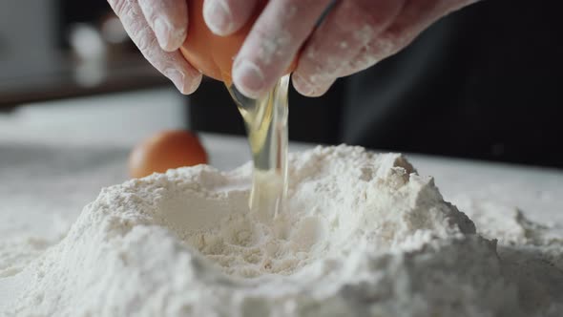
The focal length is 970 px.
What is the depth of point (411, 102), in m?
0.758
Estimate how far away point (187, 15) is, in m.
0.442
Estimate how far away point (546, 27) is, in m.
0.704
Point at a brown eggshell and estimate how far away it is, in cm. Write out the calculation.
Location: (166, 153)
Opposite edges: (129, 162), (201, 145)
Apparent span = √((201 − 129)² + (162 − 145)²) = 74 px
True span ≈ 4.9 cm
Distance from the camera = focal length × true span / apparent span = 970 × 4.9 / 74 = 64.2 cm
